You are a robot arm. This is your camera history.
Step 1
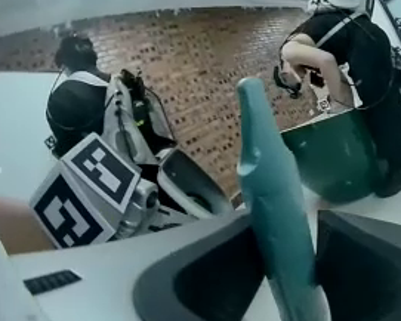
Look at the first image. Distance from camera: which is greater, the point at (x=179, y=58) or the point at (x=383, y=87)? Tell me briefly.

Probably the point at (x=179, y=58).

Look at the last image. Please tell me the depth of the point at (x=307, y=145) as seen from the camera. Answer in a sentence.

It's about 3.6 feet away.

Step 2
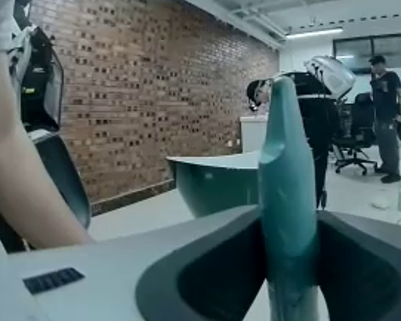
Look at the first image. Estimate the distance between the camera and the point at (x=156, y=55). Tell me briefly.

Roughly 7.6 feet.

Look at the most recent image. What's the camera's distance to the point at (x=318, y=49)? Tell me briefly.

About 12.7 feet from the camera.

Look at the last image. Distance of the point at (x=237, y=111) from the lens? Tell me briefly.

12.4 feet, roughly.

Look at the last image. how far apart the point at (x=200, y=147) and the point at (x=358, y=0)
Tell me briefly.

Straight line: 11.6 feet.

